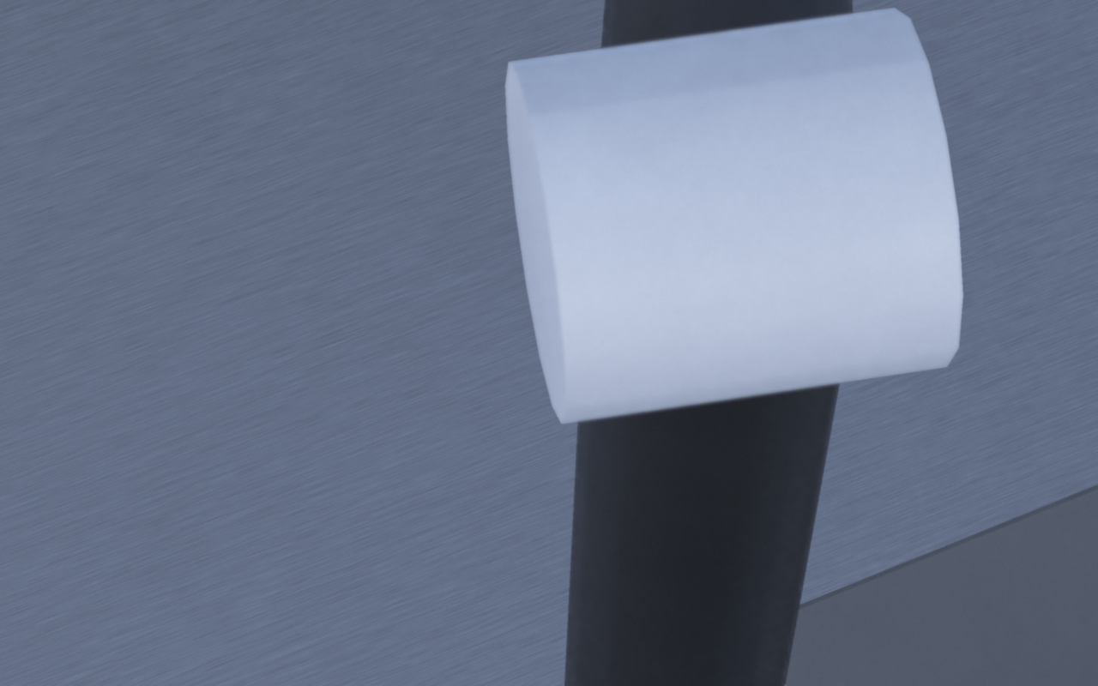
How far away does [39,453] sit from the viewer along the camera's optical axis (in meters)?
2.12

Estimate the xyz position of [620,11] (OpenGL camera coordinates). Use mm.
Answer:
(12, 56, -721)

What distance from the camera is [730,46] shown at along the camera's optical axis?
0.66 metres

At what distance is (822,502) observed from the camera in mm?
2111

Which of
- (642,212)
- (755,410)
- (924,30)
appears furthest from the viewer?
(924,30)

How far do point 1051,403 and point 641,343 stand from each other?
1.51 meters

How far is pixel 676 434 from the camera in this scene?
695 mm

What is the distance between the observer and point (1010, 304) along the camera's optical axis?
7.095 feet

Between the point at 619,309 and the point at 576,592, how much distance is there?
16.2 centimetres

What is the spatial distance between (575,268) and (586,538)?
13.3cm

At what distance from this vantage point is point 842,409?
2.13 meters

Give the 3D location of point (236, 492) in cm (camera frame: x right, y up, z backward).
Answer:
(-15.6, -7.4, -211.0)

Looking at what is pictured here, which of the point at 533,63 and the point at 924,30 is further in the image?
the point at 924,30

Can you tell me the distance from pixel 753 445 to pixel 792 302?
0.06m

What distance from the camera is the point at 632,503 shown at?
2.392 ft

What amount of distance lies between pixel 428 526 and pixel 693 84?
1.46 m

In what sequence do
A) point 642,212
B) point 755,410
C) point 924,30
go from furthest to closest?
point 924,30, point 755,410, point 642,212

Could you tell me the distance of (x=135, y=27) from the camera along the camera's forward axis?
87.83 inches

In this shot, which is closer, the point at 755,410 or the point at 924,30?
the point at 755,410

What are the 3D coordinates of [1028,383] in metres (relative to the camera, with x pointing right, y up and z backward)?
(0.242, -0.021, -2.142)

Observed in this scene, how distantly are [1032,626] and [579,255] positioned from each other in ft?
1.64

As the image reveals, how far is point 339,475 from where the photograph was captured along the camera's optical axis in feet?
6.94

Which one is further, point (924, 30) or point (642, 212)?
point (924, 30)
